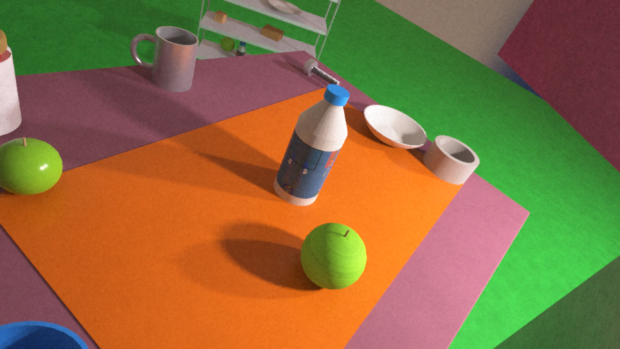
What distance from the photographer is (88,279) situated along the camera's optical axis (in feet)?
1.198

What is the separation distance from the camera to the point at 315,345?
0.393 metres

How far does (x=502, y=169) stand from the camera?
2.439 m

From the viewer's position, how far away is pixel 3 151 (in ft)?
1.240

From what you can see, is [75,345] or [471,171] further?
[471,171]

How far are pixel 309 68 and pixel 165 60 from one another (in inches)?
13.90

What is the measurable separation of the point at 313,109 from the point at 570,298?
0.662m

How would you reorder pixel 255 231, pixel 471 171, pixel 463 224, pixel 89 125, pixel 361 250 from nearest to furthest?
pixel 361 250
pixel 255 231
pixel 89 125
pixel 463 224
pixel 471 171

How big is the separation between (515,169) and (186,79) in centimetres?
243.8

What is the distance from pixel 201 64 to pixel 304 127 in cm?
39.2

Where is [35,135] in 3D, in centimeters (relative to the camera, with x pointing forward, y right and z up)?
(47.8, -34.7, 4.9)

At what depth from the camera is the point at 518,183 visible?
7.801ft

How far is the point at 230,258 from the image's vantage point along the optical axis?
438 millimetres

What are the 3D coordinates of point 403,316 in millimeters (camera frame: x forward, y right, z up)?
(462, 114, -173)

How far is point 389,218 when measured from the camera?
1.951 feet

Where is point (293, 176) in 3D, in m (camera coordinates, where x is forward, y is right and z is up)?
(0.516, -0.022, -0.003)

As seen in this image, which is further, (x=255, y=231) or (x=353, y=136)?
(x=353, y=136)

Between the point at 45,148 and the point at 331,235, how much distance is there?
318 millimetres

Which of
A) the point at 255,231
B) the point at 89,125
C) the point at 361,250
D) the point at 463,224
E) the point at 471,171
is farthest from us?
the point at 471,171

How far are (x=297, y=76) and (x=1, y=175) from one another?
61.6 centimetres

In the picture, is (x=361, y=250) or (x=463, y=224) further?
(x=463, y=224)

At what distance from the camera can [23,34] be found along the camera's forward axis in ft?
5.779

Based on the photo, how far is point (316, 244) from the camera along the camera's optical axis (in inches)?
16.53
